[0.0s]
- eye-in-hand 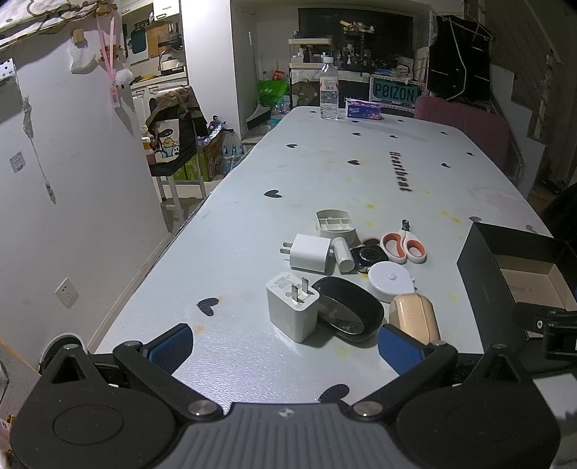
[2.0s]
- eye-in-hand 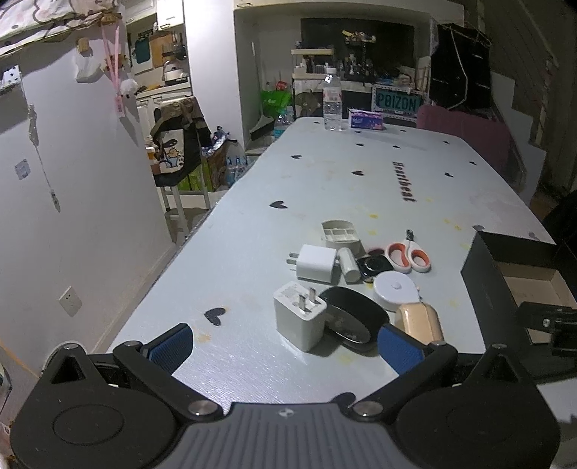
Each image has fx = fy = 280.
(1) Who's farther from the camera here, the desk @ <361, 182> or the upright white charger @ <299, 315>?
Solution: desk
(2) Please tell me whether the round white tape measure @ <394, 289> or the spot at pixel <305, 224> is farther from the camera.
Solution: spot at pixel <305, 224>
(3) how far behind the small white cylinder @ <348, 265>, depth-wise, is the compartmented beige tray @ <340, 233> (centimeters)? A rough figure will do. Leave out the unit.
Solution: 7
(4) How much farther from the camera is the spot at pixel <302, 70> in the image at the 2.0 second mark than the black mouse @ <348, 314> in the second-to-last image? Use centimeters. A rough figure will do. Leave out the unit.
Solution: 162
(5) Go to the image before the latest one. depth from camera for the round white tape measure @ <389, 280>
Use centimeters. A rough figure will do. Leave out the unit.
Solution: 29
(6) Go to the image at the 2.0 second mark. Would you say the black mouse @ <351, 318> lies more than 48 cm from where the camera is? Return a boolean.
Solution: false
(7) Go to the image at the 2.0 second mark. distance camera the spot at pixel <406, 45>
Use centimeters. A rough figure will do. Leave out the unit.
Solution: 174
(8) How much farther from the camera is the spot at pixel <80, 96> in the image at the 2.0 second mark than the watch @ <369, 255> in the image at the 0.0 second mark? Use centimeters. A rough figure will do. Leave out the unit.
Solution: 43
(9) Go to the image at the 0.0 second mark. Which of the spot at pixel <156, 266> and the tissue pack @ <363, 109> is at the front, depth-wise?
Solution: spot at pixel <156, 266>
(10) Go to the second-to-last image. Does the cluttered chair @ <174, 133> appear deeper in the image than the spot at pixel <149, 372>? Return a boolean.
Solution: true
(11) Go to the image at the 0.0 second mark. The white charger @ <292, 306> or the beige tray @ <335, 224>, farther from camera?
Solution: beige tray
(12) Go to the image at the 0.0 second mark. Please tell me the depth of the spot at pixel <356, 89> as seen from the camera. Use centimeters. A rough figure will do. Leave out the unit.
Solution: 179
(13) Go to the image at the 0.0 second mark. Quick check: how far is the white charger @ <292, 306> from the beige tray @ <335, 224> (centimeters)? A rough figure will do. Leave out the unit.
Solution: 18
